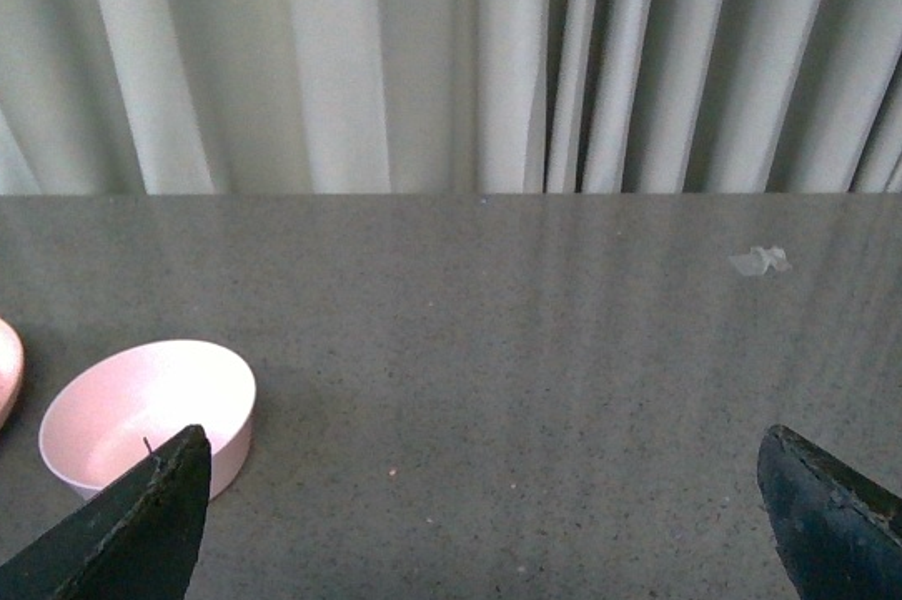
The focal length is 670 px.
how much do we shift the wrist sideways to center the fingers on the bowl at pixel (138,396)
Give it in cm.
19.4 cm to the left.
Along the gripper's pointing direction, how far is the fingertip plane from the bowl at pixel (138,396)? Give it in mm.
Approx. 256 mm.
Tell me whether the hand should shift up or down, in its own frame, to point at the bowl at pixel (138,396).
Down.
